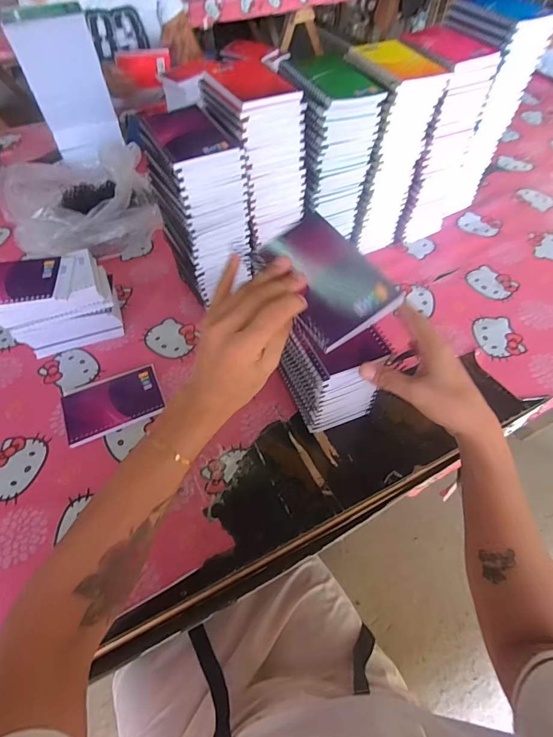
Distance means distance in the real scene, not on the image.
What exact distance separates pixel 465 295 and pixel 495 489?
41.8 cm

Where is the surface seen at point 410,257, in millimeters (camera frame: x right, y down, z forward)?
(253, -209, 733)

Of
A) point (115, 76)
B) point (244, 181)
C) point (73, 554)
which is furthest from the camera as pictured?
point (115, 76)

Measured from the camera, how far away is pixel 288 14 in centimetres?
213.7

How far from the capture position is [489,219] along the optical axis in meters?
0.799

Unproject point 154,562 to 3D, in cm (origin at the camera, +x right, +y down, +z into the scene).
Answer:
(-13.6, 21.7, 43.3)

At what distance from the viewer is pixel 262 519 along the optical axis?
1.516ft

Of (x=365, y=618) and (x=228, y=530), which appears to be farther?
(x=365, y=618)

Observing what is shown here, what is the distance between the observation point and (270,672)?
1.664ft

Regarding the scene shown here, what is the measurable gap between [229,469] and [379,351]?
237 mm

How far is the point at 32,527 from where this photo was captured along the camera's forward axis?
45.9 cm

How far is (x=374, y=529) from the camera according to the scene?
1.273 meters

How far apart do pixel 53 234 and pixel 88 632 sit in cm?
61.5

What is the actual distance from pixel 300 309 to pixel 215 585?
0.321 metres

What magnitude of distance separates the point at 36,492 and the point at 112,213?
479 millimetres

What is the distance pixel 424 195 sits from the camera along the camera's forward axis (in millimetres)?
675

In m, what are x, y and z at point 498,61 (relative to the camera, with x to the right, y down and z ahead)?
(0.312, -0.432, 0.546)

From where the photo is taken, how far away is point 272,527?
45.8cm

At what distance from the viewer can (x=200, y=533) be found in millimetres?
453

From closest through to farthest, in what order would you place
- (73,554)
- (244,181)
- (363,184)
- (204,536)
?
(73,554) → (204,536) → (244,181) → (363,184)

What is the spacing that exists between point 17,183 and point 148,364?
419 millimetres

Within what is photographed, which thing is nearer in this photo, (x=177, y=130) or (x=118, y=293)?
(x=177, y=130)

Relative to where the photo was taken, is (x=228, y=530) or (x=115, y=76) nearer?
(x=228, y=530)
